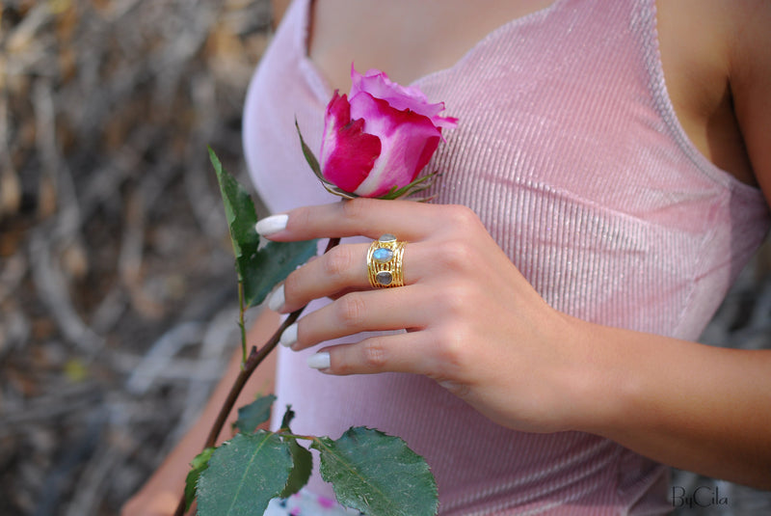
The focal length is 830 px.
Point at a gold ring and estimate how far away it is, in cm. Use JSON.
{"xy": [385, 262], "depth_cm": 33.3}
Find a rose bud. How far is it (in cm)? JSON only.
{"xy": [378, 137], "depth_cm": 31.6}
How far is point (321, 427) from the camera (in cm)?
47.6
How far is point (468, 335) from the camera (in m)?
0.33
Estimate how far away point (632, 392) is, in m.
0.38
